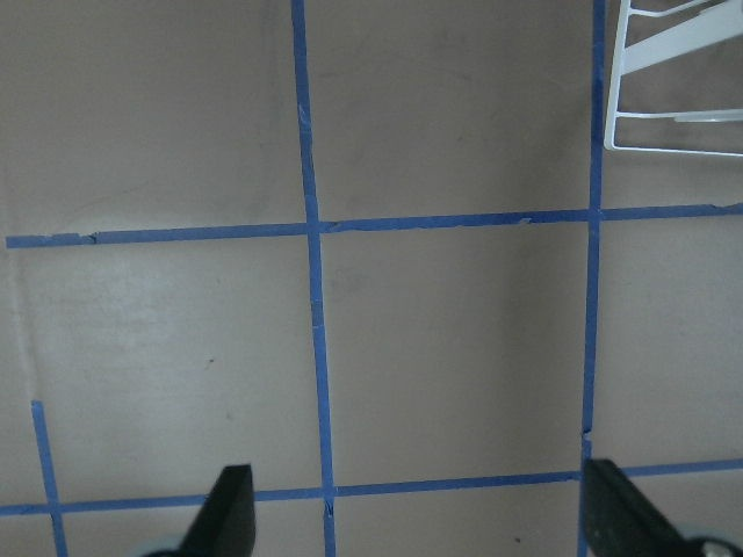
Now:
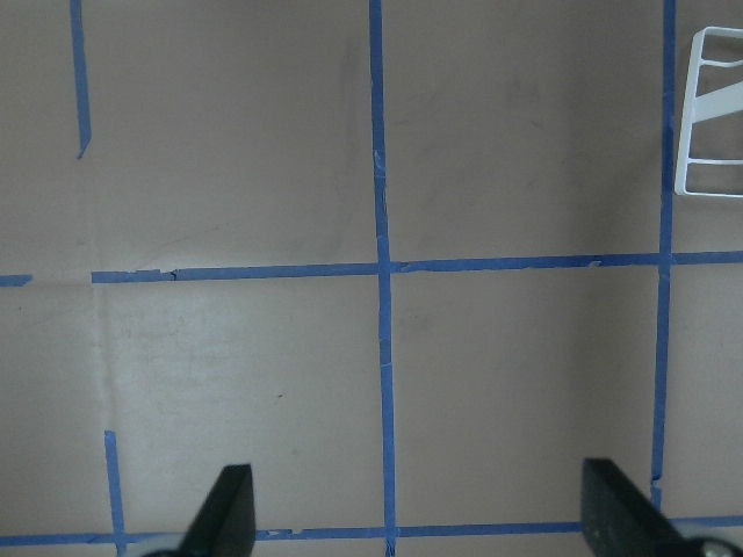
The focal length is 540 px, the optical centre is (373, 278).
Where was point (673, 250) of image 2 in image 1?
[603, 205]
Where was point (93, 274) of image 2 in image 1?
[8, 239]
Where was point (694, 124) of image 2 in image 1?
[623, 76]
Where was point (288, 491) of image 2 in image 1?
[224, 455]
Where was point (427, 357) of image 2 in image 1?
[360, 318]
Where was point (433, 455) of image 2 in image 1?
[368, 415]
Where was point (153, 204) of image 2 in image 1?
[68, 165]
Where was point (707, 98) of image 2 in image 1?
[636, 48]
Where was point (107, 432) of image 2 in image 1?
[34, 402]
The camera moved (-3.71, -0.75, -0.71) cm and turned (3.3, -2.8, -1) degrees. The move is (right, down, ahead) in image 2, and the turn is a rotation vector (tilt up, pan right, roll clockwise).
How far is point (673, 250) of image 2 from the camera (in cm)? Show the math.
Match in image 1: (603, 205)
Lens distortion: small
Corrected for the turn = (603, 205) rotated by (-3.3, 2.8, 1) degrees = (634, 239)
Shift in x = 634 - 673 = -39 px
Pixels from centre = 634 - 373 = 261 px
Depth = (focal length * move right - pixels from centre * move ahead) / shift = (540 * (-3.71) - 261 * (-0.71)) / (-39) = (-2003.4 - (-185.31)) / (-39) = -1818.09 / (-39) = 46.6 cm
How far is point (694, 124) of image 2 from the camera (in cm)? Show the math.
Match in image 1: (623, 76)
Lens distortion: small
Corrected for the turn = (623, 76) rotated by (-3.3, 2.8, 1) degrees = (654, 111)
Shift in x = 654 - 694 = -40 px
Pixels from centre = 654 - 373 = 281 px
Depth = (focal length * move right - pixels from centre * move ahead) / shift = (540 * (-3.71) - 281 * (-0.71)) / (-40) = (-2003.4 - (-199.51)) / (-40) = -1803.89 / (-40) = 45.1 cm
